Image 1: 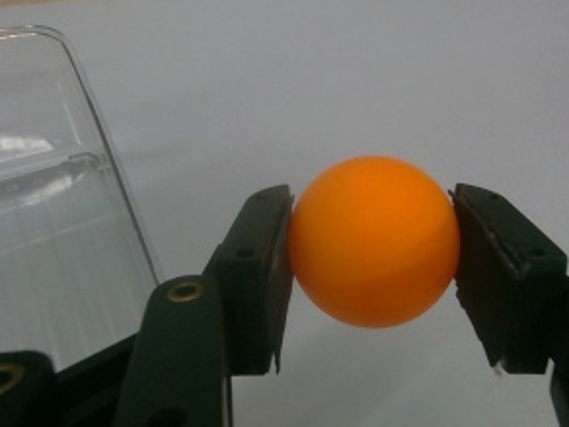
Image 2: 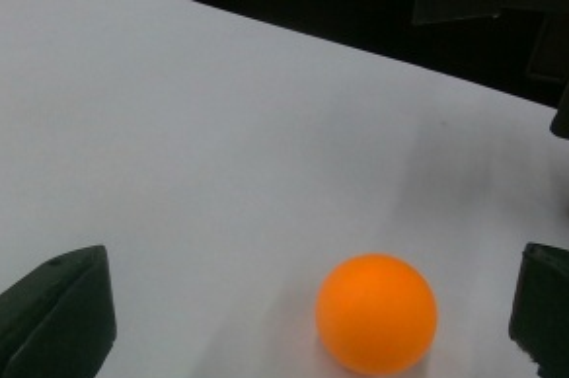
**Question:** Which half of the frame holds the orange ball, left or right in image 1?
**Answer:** Right.

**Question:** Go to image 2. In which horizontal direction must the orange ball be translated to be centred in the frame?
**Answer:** Left.

